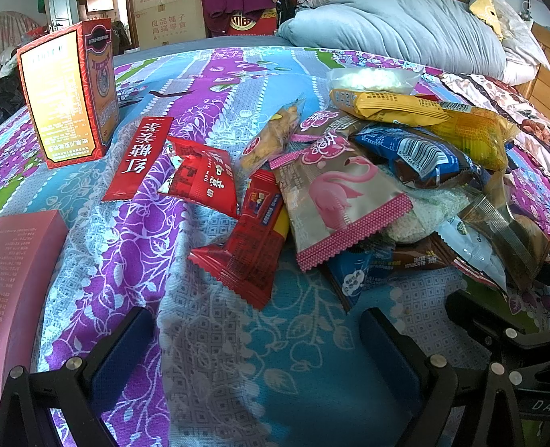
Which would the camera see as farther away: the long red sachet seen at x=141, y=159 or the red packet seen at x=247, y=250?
The long red sachet.
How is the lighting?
Bright and fairly even
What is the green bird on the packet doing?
The bird on the packet is a pink flamingo, not green, and it appears to be standing.
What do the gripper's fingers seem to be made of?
They seem to be made of black plastic.
